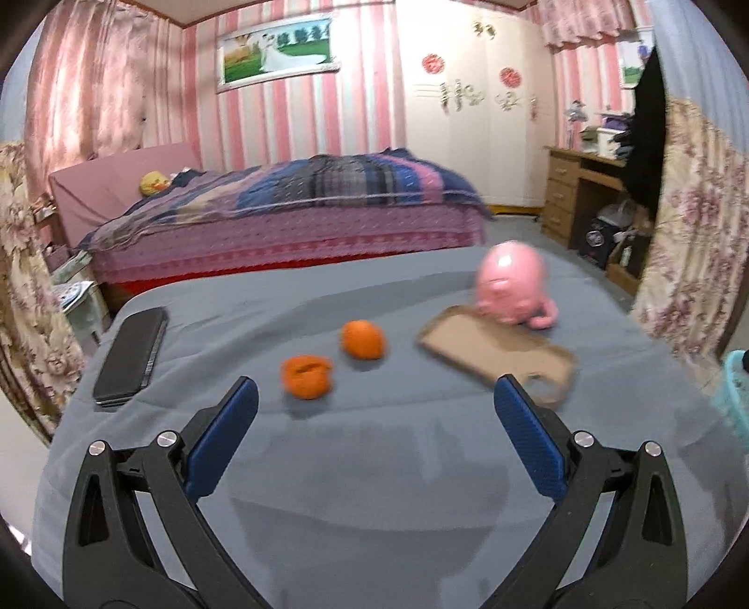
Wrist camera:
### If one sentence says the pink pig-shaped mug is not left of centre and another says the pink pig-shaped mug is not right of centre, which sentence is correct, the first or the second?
the first

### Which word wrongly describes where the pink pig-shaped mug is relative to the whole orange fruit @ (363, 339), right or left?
left

